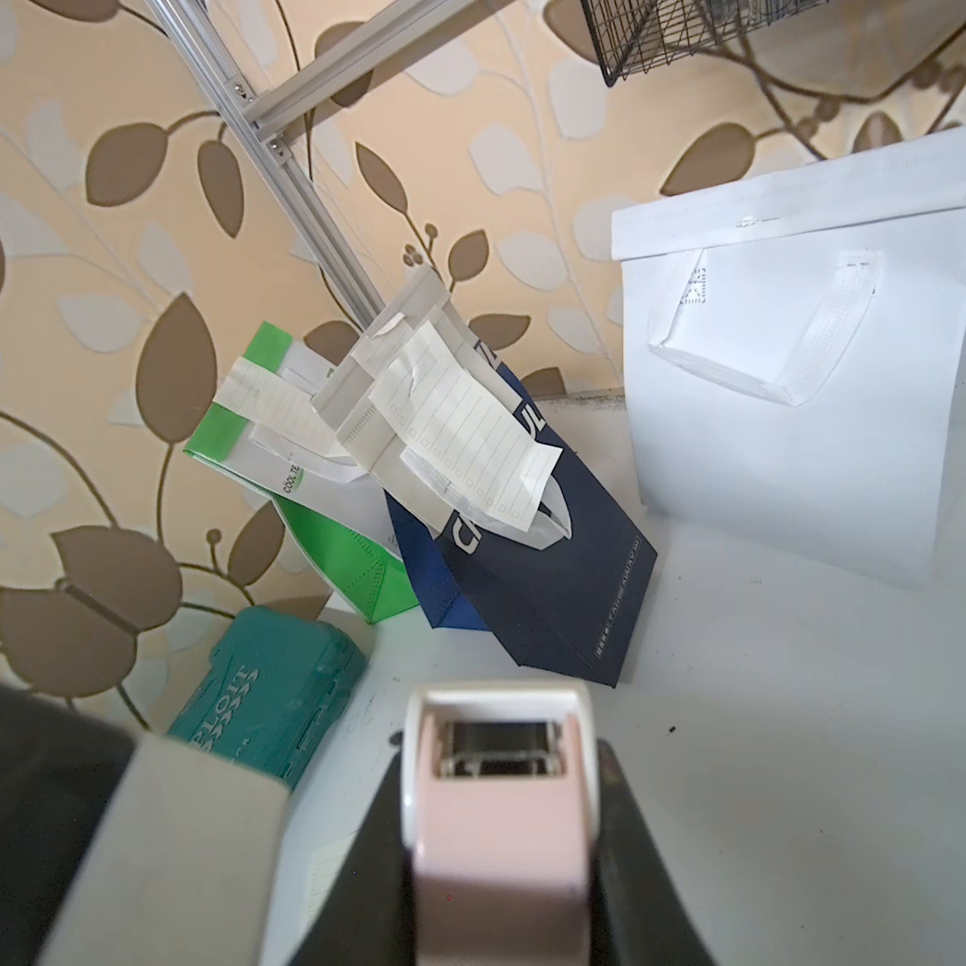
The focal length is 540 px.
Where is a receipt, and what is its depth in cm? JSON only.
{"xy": [443, 414], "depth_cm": 36.7}
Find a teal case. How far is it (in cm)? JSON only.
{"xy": [287, 666], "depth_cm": 54.3}
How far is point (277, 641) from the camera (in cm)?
57.5
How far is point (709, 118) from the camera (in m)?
0.459
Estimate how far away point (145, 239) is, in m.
0.569
